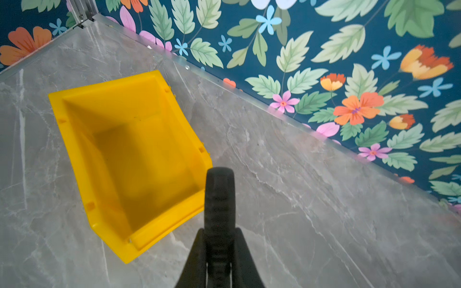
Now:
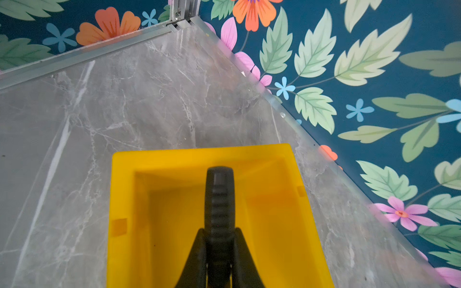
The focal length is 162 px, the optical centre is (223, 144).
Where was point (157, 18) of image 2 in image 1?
[65, 25]
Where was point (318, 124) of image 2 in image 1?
[213, 64]
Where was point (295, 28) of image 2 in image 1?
[163, 0]
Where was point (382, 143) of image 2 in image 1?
[248, 60]
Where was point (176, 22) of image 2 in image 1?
[81, 23]
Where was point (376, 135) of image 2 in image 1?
[243, 56]
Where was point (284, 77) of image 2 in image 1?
[177, 39]
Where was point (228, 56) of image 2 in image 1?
[134, 37]
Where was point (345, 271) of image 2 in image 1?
[243, 144]
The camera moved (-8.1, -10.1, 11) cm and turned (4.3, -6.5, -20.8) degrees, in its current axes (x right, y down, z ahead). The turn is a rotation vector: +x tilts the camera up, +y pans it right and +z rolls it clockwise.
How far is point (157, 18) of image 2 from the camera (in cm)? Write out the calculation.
In image 1: (65, 25)
Lens distortion: small, but non-square pixels can throw off triangulation
Depth ≈ 28.3 cm
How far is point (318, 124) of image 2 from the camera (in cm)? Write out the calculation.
In image 1: (213, 64)
Lens distortion: small, but non-square pixels can throw off triangulation
Depth ≈ 26.3 cm
